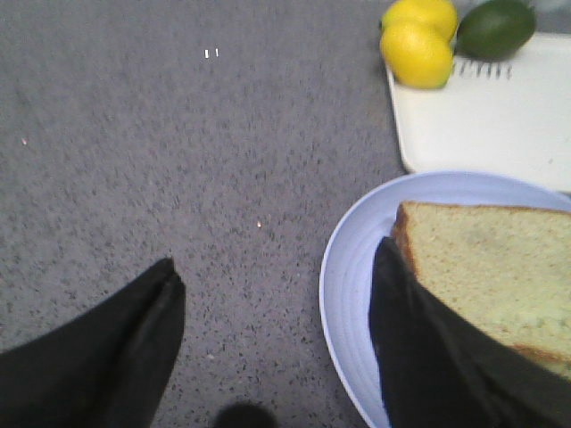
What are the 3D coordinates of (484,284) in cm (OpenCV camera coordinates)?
(11.8, 5.4, 26.1)

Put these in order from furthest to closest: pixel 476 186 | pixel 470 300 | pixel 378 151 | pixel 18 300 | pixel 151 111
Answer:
pixel 151 111 → pixel 378 151 → pixel 476 186 → pixel 18 300 → pixel 470 300

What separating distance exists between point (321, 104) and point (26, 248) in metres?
0.283

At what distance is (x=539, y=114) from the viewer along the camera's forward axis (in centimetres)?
43.9

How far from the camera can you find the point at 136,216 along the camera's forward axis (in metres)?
0.335

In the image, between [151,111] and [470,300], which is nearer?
[470,300]

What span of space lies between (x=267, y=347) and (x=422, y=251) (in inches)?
4.52

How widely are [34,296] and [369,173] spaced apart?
10.44 inches

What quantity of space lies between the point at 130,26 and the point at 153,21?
0.028m

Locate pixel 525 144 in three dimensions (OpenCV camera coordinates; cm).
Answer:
(22.1, -4.6, 40.6)

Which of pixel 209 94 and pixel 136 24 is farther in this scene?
pixel 136 24

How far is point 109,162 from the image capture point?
0.371m

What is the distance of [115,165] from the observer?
0.370 m

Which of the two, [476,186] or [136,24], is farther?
[136,24]

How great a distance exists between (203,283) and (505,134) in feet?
1.016

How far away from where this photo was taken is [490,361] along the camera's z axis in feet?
0.240

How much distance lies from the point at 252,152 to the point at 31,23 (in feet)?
1.131

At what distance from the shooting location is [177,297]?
0.105 m

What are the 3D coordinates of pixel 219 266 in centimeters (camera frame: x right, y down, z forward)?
(-4.7, 5.1, 30.8)

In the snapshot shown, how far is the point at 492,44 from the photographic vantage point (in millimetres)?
467

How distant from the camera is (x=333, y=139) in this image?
1.322 feet

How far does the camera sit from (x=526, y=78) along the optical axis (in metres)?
0.483

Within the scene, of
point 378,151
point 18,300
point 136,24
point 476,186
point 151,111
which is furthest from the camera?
point 136,24
